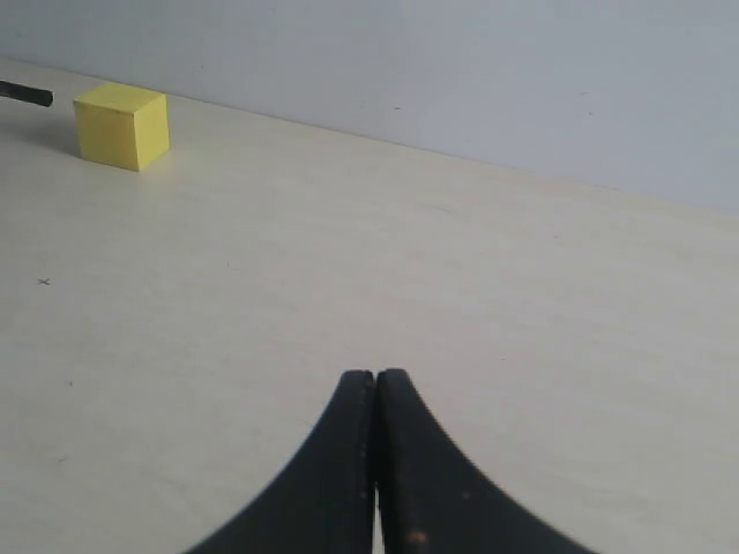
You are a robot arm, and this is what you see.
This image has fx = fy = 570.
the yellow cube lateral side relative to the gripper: Left.
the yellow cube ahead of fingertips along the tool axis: 15.0 inches.
